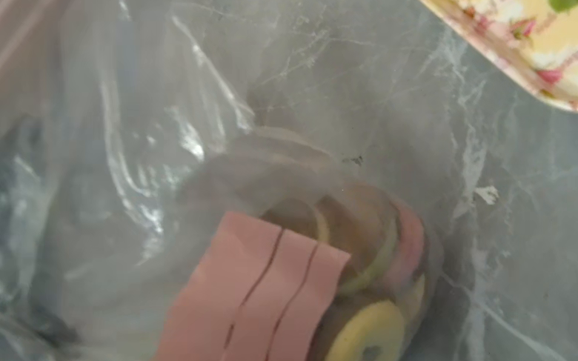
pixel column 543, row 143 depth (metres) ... 0.17
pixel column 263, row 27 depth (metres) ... 0.27
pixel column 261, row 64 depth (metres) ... 0.26
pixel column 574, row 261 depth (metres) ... 0.15
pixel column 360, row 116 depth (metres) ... 0.21
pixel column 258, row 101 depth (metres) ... 0.25
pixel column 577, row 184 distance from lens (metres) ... 0.16
